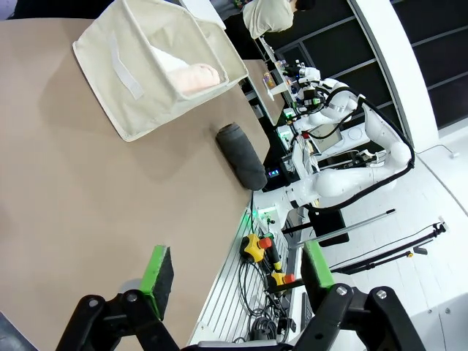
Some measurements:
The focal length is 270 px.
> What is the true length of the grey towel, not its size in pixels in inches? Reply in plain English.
Estimated 8.3 in.
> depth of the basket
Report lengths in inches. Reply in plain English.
The depth is 13.7 in.
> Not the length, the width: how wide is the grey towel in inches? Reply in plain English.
I'd say 3.4 in.
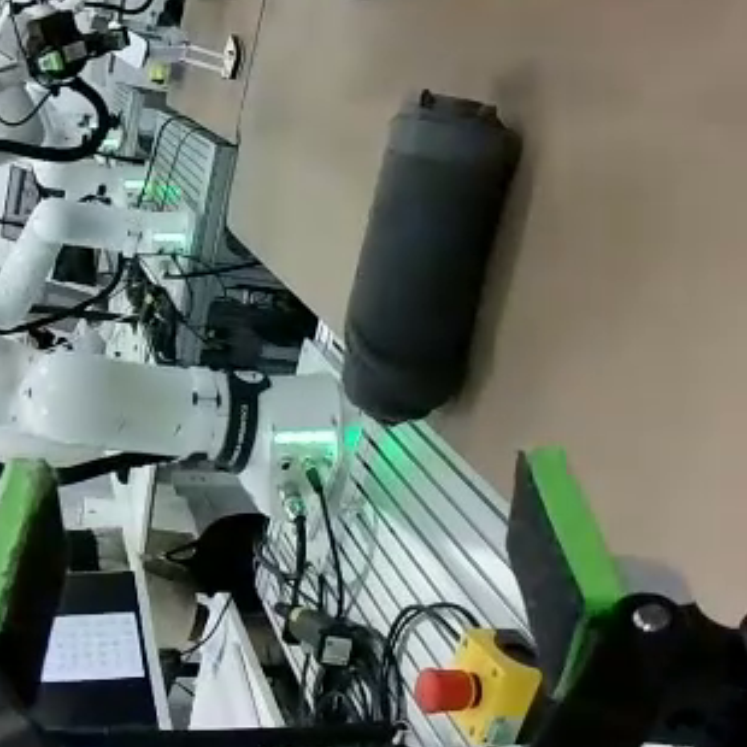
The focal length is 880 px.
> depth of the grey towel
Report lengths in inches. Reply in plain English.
The depth is 20.4 in.
